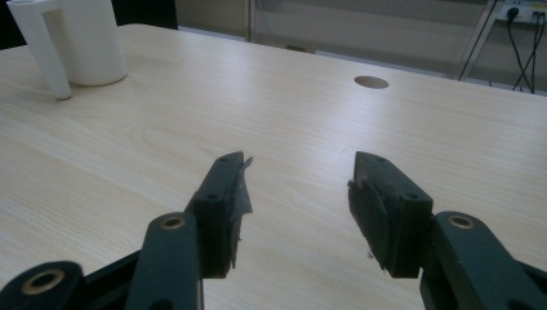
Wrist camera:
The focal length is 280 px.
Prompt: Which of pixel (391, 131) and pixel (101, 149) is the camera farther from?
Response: pixel (391, 131)

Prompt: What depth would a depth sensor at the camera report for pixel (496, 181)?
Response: 23.9 cm

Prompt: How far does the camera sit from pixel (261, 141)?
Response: 27.1 cm

